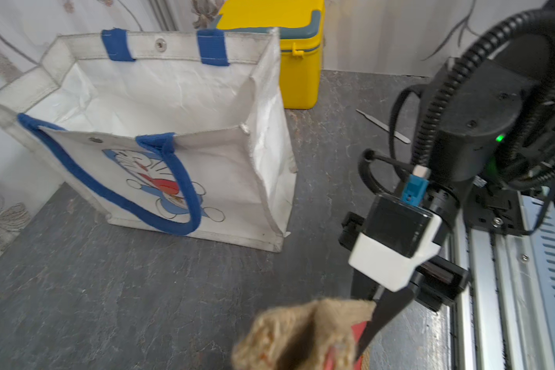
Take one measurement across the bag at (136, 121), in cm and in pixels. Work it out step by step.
True size ≈ 26.8 cm
Edge pixels: (136, 32), (136, 228)
Size in the image = 228 - 32 = 196 px
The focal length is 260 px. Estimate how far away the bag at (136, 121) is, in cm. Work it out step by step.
Depth = focal length · true size / size in the image = 260 · 26.8 / 196 = 35.6 cm
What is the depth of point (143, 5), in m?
0.659
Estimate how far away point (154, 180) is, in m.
0.294
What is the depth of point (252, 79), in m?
0.249
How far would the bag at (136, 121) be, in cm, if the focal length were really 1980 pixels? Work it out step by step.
Depth = focal length · true size / size in the image = 1980 · 26.8 / 196 = 270.7 cm
